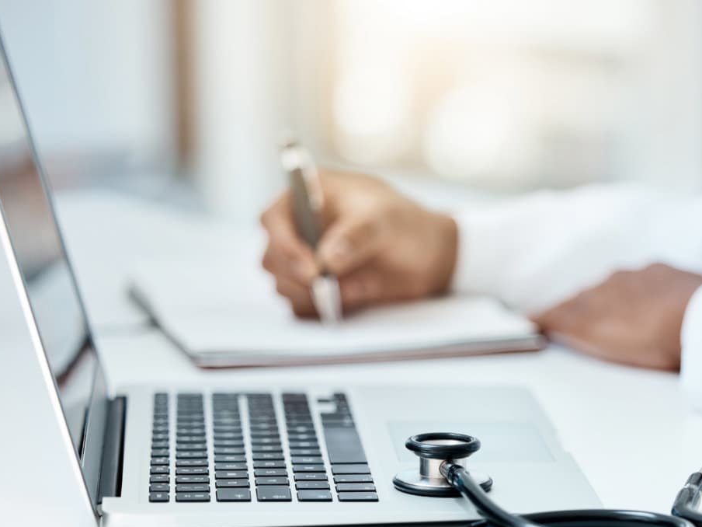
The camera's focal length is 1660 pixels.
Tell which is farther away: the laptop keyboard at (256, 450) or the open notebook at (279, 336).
I think the open notebook.

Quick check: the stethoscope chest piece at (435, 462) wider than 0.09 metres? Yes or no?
no

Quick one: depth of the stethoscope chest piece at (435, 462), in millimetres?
The depth is 952 millimetres.

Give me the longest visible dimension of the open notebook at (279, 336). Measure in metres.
0.357 metres end to end.

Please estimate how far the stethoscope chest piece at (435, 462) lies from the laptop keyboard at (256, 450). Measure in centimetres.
Roughly 12.4 centimetres in a straight line.

